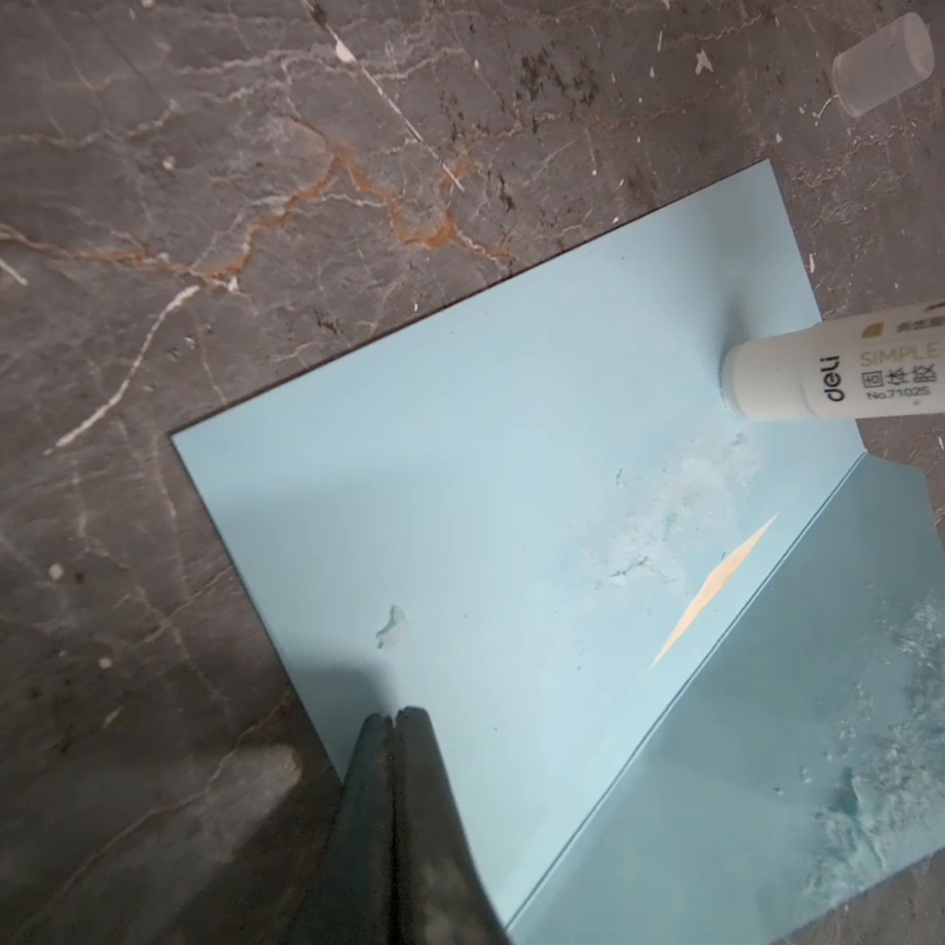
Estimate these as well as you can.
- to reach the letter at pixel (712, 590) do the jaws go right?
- Yes.
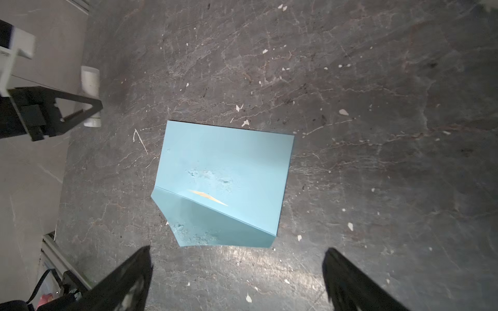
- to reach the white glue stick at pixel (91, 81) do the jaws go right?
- No.
